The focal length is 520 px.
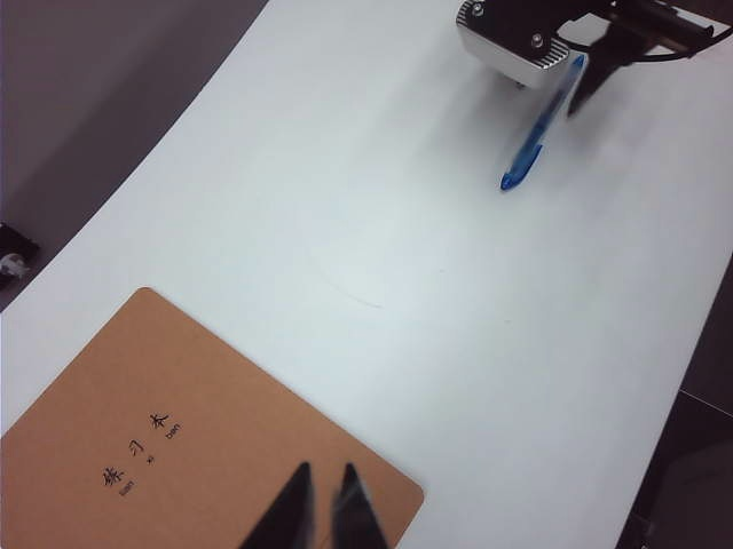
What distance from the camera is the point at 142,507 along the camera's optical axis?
1.087 ft

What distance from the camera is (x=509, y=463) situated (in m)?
0.332

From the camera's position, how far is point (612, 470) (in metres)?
0.328

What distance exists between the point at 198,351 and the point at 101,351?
0.071 meters

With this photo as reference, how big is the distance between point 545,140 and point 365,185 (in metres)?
0.151

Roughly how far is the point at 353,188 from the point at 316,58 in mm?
142

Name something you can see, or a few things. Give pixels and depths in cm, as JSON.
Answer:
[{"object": "notebook", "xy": [194, 446], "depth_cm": 34.4}, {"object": "pen", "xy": [538, 135], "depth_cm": 41.5}]

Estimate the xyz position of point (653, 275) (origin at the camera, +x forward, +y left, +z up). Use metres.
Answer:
(0.375, -0.199, 0.001)

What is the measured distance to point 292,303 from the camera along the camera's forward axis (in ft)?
1.258

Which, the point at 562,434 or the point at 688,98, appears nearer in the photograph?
the point at 562,434

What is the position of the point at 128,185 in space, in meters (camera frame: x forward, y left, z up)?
(0.432, 0.204, 0.075)

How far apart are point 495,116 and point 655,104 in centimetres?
13.1

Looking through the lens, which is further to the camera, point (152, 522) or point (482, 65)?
point (482, 65)

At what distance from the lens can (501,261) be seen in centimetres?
38.5

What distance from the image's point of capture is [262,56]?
0.478 meters

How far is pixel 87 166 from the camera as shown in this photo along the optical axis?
32.93 inches

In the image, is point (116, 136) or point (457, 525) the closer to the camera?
point (457, 525)

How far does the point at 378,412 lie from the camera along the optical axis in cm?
34.9
